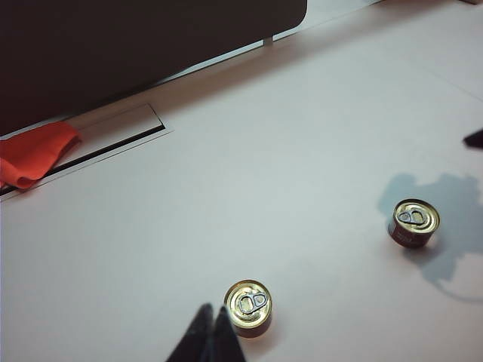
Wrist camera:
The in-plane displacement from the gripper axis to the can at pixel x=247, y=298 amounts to 7 mm right and 198 mm down.
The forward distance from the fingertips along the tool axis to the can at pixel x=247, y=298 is 188 mm.
